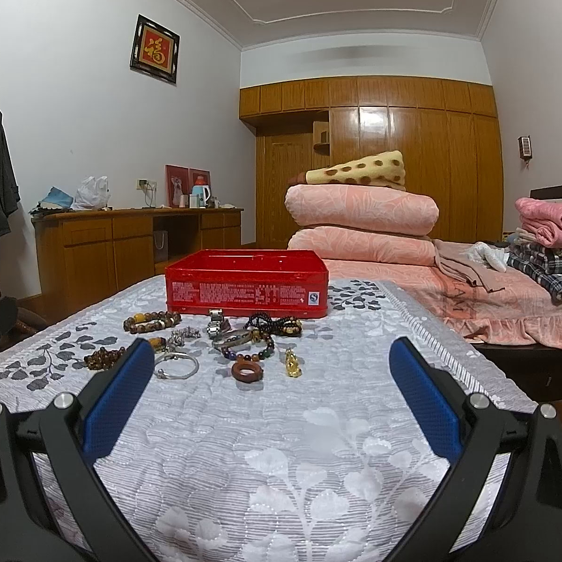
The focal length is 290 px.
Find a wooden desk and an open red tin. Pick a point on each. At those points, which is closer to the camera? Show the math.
Wooden desk: at (121, 239), depth ~ 173.4 cm
Open red tin: at (246, 288), depth ~ 40.9 cm
Comparison: 40.9 < 173.4
Answer: open red tin
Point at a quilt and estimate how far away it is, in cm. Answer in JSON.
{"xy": [270, 458], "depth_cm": 15.1}
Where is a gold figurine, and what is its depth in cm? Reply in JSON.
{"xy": [292, 362], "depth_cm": 26.8}
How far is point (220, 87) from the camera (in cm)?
332.5
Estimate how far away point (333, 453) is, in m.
0.153
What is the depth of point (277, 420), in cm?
19.3
